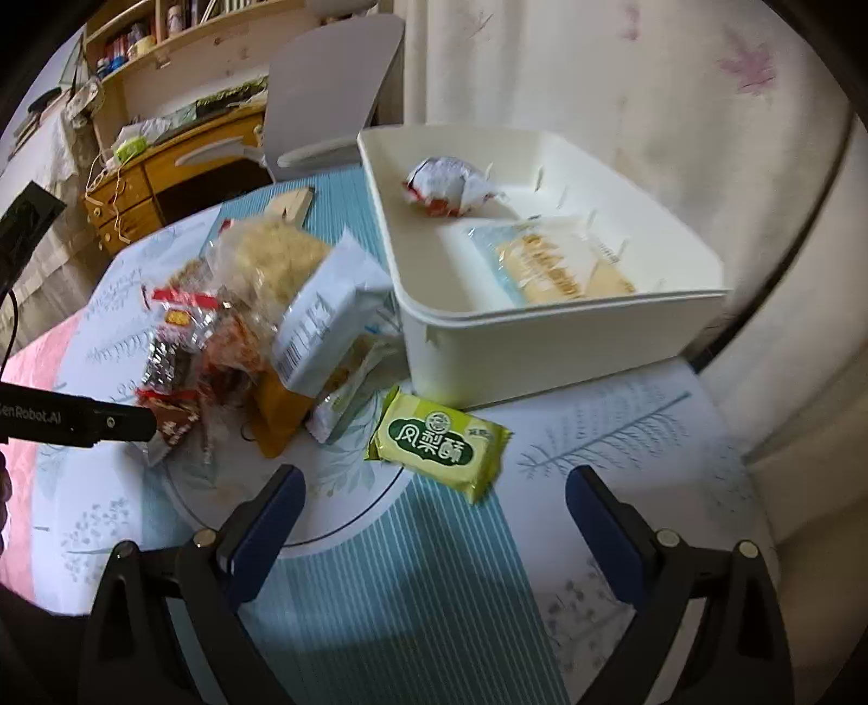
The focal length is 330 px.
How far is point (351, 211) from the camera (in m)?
0.336
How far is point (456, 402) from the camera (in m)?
0.181
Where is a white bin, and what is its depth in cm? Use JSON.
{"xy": [543, 337], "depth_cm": 13.7}
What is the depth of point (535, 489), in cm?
17.0
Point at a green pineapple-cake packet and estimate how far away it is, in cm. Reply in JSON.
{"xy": [440, 442], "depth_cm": 16.6}
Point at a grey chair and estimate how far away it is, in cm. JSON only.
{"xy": [326, 98], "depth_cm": 57.0}
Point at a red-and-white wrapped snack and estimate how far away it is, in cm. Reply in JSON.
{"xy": [448, 185], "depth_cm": 28.9}
